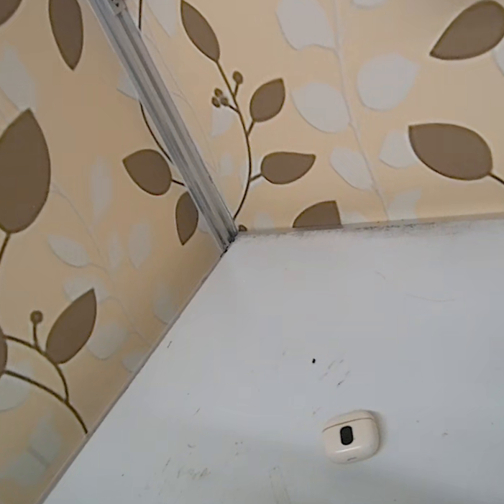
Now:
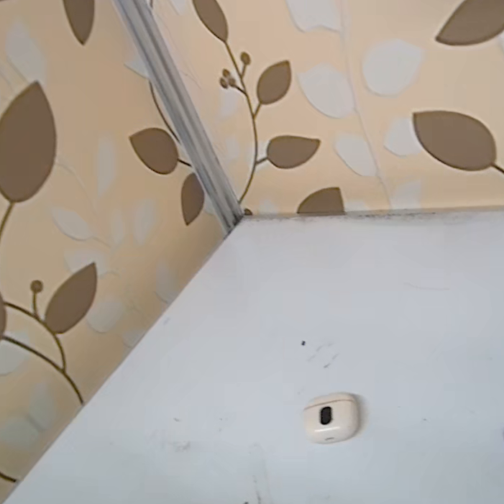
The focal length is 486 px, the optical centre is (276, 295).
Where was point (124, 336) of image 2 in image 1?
[125, 360]
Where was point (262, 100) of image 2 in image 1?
[256, 117]
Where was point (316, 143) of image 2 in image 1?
[311, 158]
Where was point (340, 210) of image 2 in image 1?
[337, 223]
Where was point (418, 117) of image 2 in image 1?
[413, 130]
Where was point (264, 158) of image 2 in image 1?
[259, 174]
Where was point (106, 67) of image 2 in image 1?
[97, 91]
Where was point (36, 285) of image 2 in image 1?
[35, 316]
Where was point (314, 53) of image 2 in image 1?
[308, 70]
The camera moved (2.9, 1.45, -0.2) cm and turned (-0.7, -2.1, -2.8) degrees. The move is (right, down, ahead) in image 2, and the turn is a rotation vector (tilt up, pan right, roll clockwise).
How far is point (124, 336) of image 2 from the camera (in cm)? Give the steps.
In image 1: (125, 360)
Lens distortion: small
Corrected for the turn = (125, 360) rotated by (0.7, 2.1, 2.8) degrees = (142, 346)
Disparity in x = 142 − 124 = 18 px
Pixels from centre = 142 − 276 = -134 px
Depth = (focal length × move right − pixels from centre × move ahead) / disparity = (486 × 2.9 − (-134) × (-0.2)) / 18 = (1409.4 − 26.8) / 18 = 1382.6 / 18 = 76.8 cm
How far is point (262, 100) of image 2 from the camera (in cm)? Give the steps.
In image 1: (256, 117)
Lens distortion: small, but non-square pixels can throw off triangulation
Depth by eye ≈ 73.8 cm
